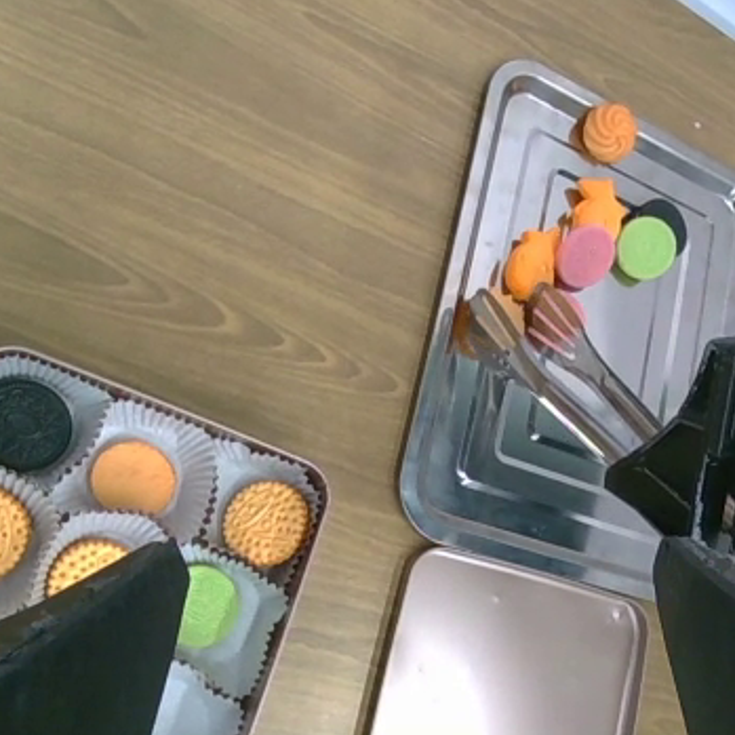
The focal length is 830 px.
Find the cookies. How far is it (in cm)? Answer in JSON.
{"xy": [588, 236], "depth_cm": 56.6}
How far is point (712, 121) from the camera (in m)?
0.66
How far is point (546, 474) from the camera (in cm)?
55.8
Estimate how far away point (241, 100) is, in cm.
49.8
